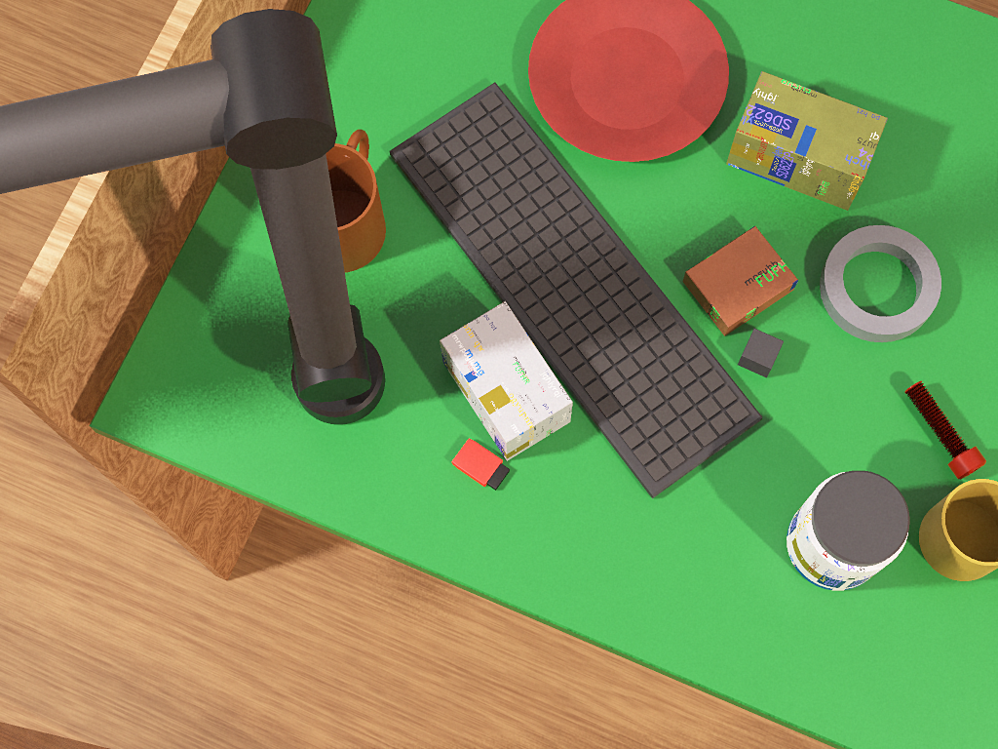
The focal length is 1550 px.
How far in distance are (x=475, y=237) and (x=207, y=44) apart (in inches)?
12.41

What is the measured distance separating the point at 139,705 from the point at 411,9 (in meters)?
1.207

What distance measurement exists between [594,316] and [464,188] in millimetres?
183

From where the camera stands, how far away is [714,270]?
1.491m

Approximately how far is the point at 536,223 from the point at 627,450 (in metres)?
0.242

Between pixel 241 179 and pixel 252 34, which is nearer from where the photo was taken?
pixel 252 34

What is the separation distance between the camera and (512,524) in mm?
1450

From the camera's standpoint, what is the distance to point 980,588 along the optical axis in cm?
142.7

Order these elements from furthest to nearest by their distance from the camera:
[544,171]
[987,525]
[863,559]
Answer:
1. [544,171]
2. [987,525]
3. [863,559]

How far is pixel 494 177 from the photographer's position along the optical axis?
5.034ft

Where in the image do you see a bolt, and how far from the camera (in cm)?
[945, 433], 144.9 cm

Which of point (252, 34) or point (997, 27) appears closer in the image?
point (252, 34)

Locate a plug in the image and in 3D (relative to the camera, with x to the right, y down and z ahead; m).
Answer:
[480, 464], at (-0.017, 0.085, 1.457)

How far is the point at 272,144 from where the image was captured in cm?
91.6

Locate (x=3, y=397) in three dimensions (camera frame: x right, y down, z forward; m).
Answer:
(-0.785, 0.036, 2.458)

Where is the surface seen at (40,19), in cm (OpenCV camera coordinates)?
(-78.4, -60.5, 265.4)

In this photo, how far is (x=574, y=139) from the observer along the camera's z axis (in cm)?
154.3

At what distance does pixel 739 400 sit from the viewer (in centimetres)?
146.8

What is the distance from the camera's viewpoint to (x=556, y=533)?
1447 millimetres
